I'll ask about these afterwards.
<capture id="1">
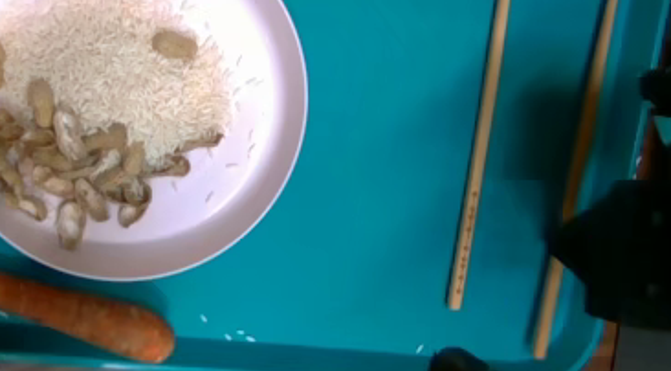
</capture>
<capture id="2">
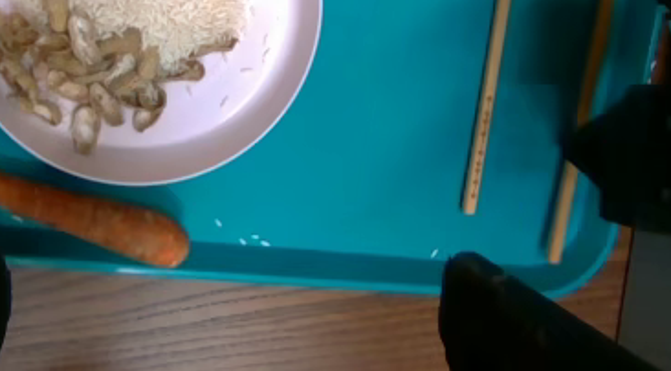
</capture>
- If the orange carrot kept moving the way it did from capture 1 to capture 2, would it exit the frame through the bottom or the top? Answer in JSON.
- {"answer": "the top"}
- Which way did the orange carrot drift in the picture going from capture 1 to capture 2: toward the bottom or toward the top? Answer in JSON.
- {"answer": "toward the top"}
